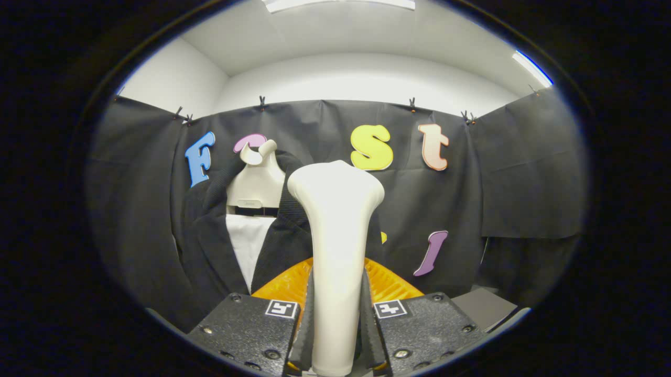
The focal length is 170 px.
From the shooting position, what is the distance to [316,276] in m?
0.104

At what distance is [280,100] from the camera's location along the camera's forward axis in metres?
0.817

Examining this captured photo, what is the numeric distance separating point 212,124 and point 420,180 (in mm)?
1157

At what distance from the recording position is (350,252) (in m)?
0.111

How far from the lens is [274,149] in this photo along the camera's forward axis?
0.904 feet

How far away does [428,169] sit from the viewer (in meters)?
0.703

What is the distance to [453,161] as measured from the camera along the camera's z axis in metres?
0.709

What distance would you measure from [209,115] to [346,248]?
113.4cm

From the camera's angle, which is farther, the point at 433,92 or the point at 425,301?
the point at 433,92

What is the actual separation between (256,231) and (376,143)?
64.9 cm

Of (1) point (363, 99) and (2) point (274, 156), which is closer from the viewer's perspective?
(2) point (274, 156)

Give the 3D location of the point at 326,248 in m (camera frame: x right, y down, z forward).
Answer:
(-0.009, 0.047, 0.113)

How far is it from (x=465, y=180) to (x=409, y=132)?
1.381 ft

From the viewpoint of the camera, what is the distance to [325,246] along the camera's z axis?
11.4cm

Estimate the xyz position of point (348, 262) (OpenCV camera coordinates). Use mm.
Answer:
(6, 57, 106)

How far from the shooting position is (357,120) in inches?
28.87

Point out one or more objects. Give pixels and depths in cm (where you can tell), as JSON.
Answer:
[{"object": "black jacket", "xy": [209, 246], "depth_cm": 21.3}, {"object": "off-white hanger", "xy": [257, 180]}, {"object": "white panel", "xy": [247, 246], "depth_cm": 22.1}, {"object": "cream-white garment steamer", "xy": [335, 251], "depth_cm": 11.0}]
